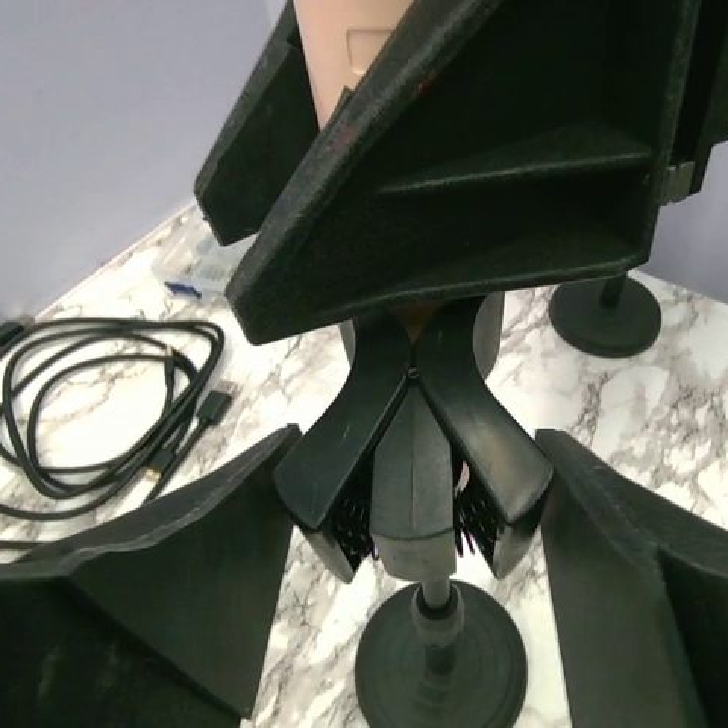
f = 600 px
Is the round stand at pixel x=480, y=693 rightward of where the gripper currently is?
Answer:
yes
What is the depth value of the round stand at pixel x=480, y=693? In cm, please.
Answer:
37.0
